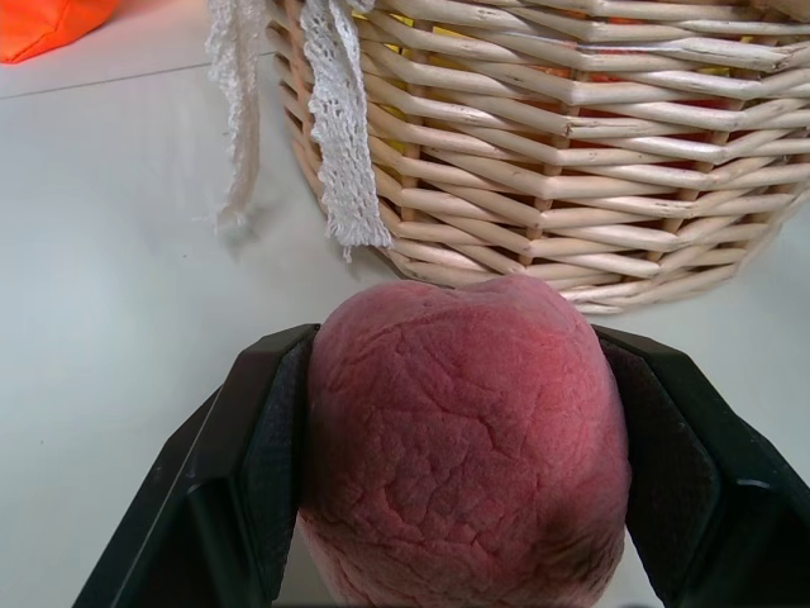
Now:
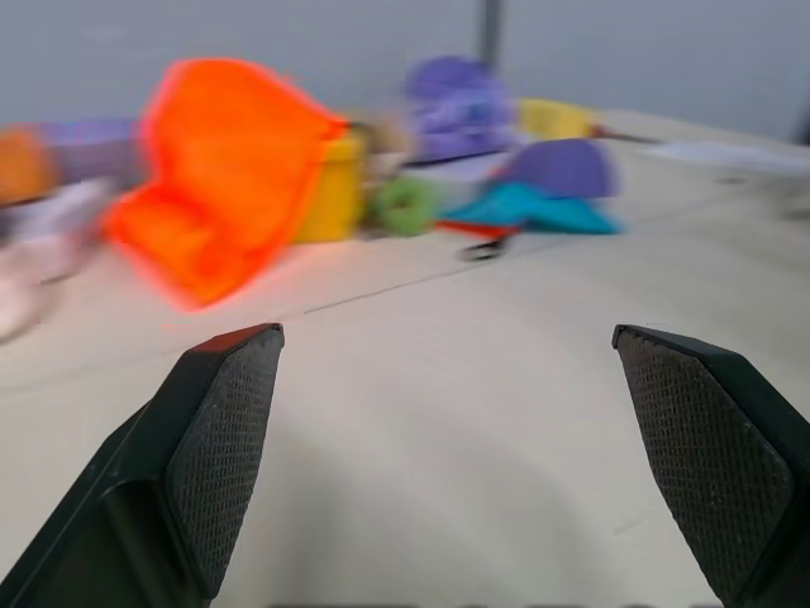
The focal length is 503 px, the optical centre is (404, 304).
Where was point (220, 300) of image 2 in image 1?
[49, 55]
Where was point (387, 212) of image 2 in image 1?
out of view
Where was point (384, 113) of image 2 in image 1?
out of view
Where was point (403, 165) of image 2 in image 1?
out of view
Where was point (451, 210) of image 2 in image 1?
out of view
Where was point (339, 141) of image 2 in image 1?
out of view
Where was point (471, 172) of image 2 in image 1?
out of view
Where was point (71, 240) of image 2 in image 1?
out of view
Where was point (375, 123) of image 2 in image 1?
out of view
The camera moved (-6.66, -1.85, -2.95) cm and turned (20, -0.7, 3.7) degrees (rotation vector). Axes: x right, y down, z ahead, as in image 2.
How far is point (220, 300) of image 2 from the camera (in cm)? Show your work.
In image 1: (49, 55)
Lens distortion: small
Corrected for the turn = (49, 55) rotated by (-20, 0.7, -3.7) degrees = (82, 269)
Disparity in x = 82 − 220 = -138 px
Pixels from centre = 82 − 404 = -322 px
Depth = (focal length × move right − pixels from centre × move ahead) / disparity = (503 × (-6.66) − (-322) × (-2.95)) / (-138) = (-3349.98 − 949.9) / (-138) = -4299.88 / (-138) = 31.2 cm
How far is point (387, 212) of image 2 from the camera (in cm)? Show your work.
In image 1: out of view, so can't triangulate
Depth ≈ 38.5 cm
